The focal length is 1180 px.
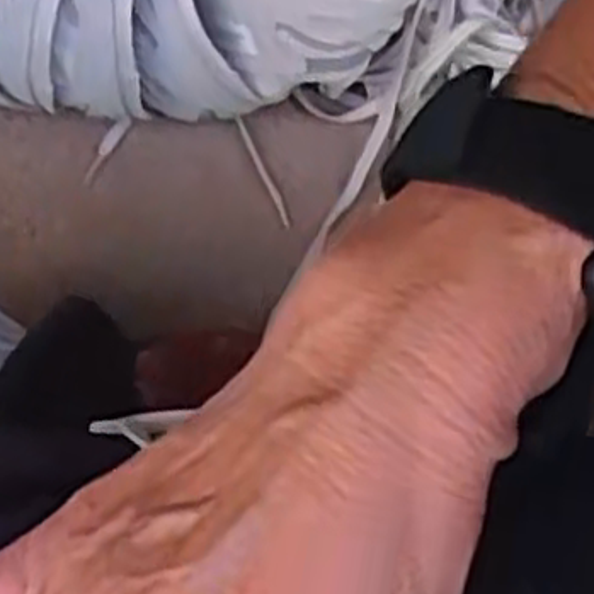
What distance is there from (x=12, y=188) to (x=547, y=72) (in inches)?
19.14

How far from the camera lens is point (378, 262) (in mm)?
230

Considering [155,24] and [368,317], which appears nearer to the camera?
[368,317]

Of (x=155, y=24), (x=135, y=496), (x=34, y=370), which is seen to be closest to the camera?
(x=135, y=496)

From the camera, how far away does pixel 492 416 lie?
0.719 feet

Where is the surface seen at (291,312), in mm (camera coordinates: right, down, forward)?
(-1, 3, 234)

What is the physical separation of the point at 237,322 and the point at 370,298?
0.422 meters

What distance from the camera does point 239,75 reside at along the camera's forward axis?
2.062 ft

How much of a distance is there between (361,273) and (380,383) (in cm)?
2.4

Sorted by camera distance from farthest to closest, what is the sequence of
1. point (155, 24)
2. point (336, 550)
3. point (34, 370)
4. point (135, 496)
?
point (155, 24), point (34, 370), point (135, 496), point (336, 550)

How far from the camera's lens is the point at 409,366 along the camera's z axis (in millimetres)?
218

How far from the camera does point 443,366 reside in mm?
217

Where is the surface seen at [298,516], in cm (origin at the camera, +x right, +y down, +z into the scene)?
(0.0, 3.9, 21.1)

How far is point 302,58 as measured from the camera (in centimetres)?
61.9

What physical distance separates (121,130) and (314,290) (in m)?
0.459

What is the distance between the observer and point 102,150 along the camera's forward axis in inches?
26.67

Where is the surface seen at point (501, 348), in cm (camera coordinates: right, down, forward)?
(3.7, 0.9, 21.9)

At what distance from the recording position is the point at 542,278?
0.222m

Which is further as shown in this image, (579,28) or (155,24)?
(155,24)

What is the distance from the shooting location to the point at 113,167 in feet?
2.234

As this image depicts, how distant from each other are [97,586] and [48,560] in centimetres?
2.1

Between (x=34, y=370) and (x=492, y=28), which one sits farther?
(x=492, y=28)

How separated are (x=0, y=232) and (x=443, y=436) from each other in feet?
1.639
